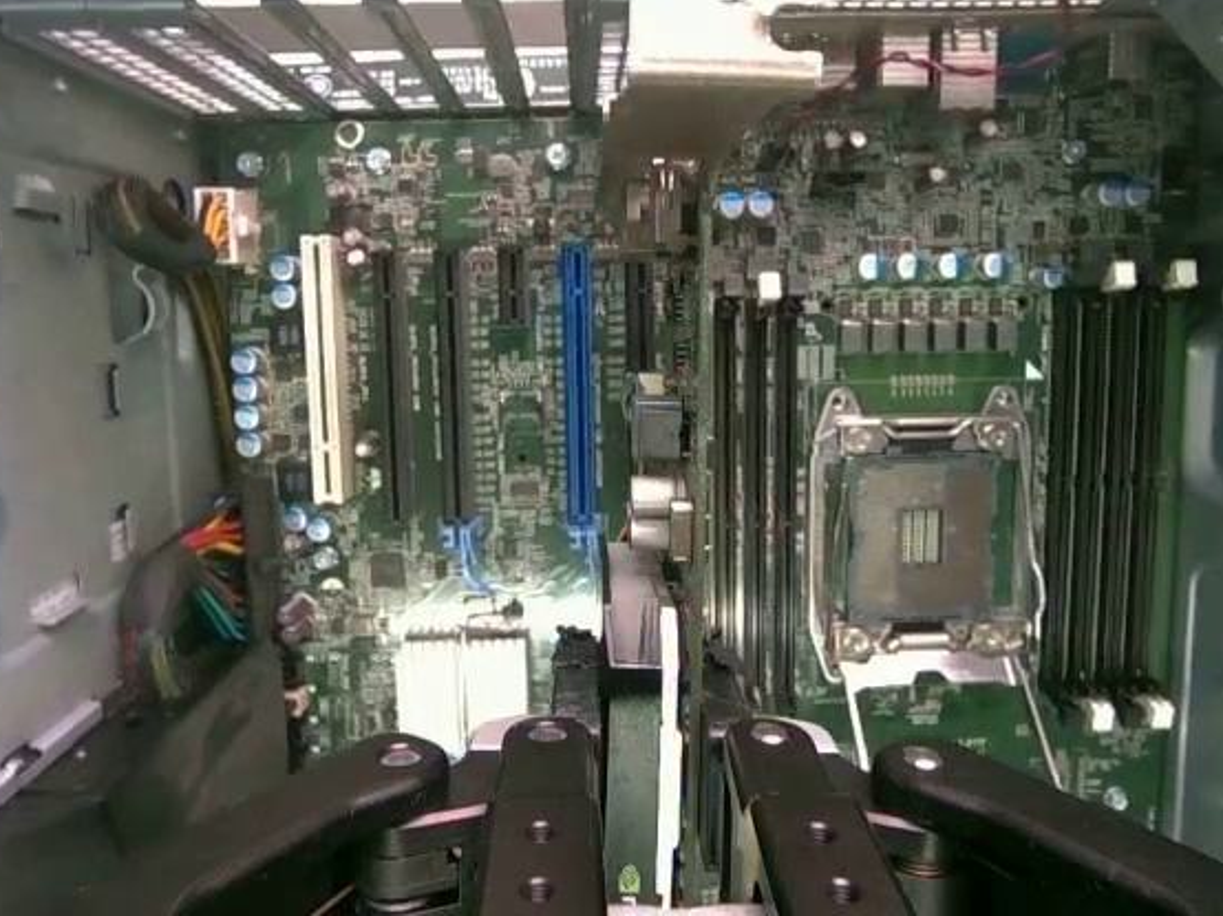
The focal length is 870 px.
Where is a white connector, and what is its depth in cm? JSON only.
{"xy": [321, 252], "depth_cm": 27.1}
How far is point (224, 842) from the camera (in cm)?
8.1
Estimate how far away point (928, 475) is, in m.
0.29
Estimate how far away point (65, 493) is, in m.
0.21
